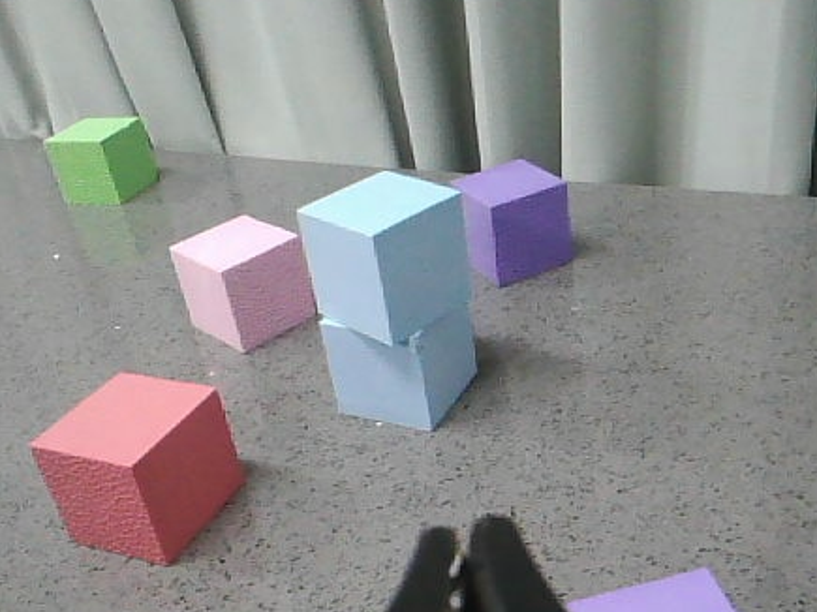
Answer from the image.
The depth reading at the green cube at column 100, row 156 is 81.4 centimeters.
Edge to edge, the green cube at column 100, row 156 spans 8.7 centimeters.
